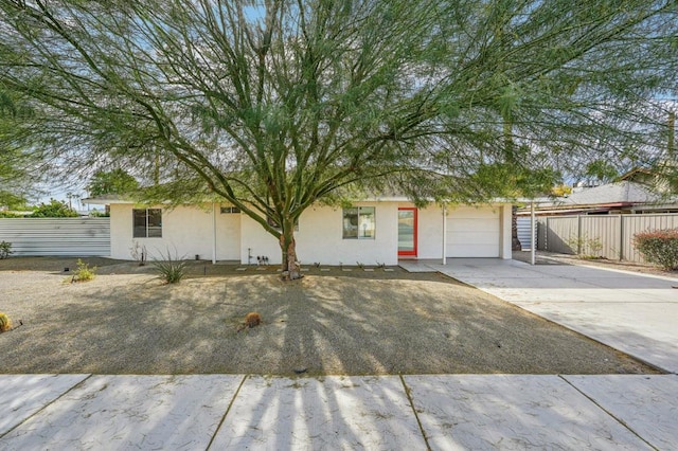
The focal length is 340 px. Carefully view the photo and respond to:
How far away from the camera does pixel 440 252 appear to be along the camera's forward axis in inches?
545

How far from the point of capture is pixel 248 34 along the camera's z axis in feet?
17.4

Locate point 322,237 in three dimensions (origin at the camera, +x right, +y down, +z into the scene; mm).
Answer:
(-605, 449, 12484)

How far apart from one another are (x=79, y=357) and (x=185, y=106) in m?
3.71

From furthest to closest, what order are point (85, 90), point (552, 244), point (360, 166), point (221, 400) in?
1. point (552, 244)
2. point (360, 166)
3. point (85, 90)
4. point (221, 400)

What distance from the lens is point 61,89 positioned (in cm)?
438

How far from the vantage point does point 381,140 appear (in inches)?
191

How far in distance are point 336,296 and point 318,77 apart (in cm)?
416

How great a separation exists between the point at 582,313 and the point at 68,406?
737 centimetres

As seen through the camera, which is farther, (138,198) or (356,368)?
(138,198)

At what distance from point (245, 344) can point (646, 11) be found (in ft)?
18.3

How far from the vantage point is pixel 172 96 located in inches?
194

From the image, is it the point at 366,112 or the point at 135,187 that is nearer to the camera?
the point at 366,112

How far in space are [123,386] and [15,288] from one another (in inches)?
273

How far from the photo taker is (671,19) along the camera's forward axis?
328 cm

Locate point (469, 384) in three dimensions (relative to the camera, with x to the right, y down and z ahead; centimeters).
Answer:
(132, 160, 341)

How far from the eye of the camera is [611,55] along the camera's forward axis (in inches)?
138

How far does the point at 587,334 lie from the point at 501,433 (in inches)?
129

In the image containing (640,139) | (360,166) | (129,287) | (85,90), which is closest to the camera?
(640,139)

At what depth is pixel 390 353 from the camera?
165 inches

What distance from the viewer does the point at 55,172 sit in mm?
5414

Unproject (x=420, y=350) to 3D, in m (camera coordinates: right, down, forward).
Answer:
(1.02, 1.57, 4.25)
